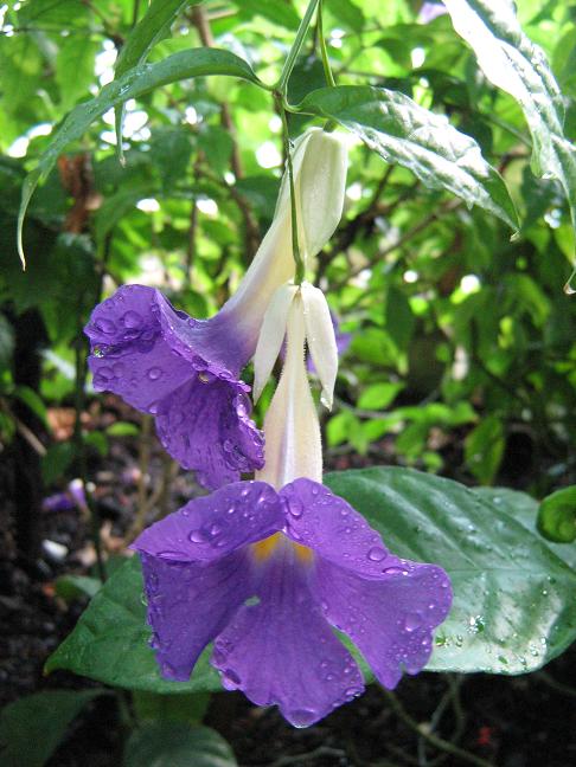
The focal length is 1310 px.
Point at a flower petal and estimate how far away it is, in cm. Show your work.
Pixel: (286, 646)
Endpoints: (262, 564), (312, 722)
Span in the image = √((312 − 262)² + (722 − 564)²) = 166 px
Physical span ≈ 2.8 cm
Distance from the camera = focal length × physical span / span in the image = 1310 × 2.8 / 166 = 22.1 cm
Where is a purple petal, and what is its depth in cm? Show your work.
Pixel: (366, 581)
Endpoints: (293, 482), (426, 662)
Span in the image = √((426 − 293)² + (662 − 482)²) = 224 px
Physical span ≈ 3.6 cm
Distance from the camera = focal length × physical span / span in the image = 1310 × 3.6 / 224 = 21.1 cm
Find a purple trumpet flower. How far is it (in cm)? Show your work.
Pixel: (213, 345)
Endpoints: (157, 430), (338, 139)
Span in the image = √((338 − 157)² + (430 − 139)²) = 343 px
Physical span ≈ 6.3 cm
Distance from the camera = focal length × physical span / span in the image = 1310 × 6.3 / 343 = 24.1 cm
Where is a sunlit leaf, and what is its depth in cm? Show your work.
Pixel: (120, 96)
Endpoints: (23, 186), (217, 49)
Span in the image = √((217 − 23)² + (186 − 49)²) = 237 px
Physical span ≈ 3.7 cm
Distance from the camera = focal length × physical span / span in the image = 1310 × 3.7 / 237 = 20.5 cm
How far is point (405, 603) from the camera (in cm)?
21.4
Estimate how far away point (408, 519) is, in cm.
28.4
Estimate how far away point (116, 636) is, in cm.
26.5
